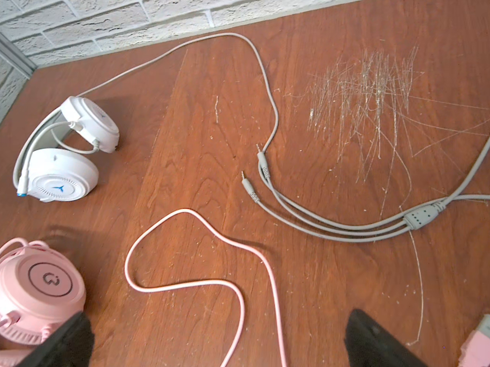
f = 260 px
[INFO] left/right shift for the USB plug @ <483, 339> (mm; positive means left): -204
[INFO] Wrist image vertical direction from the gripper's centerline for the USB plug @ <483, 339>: down
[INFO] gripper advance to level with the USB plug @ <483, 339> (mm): 58
